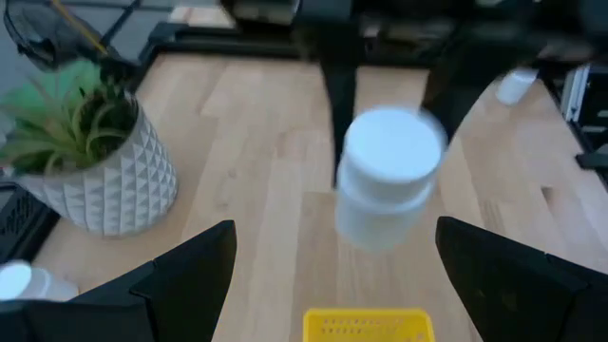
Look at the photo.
**Give the lateral move that would center the gripper on the white pill bottle.
(A) left 21 mm (B) right 21 mm**
B

**Given the gripper's current pointing direction, how far ahead of the fingertips is the basket at (332,324)?
(A) 124 mm (B) 76 mm**
A

**Looking at this wrist-camera photo, should the end effector go up or down to be pointed right at the basket at (332,324)?
(A) up (B) down**
B

**How much more must the gripper move forward for its fingers to be level with the plant pot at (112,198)?
(A) 324 mm (B) 183 mm**
B

**Is the plant pot further left than the gripper is?
(A) No (B) Yes**
B

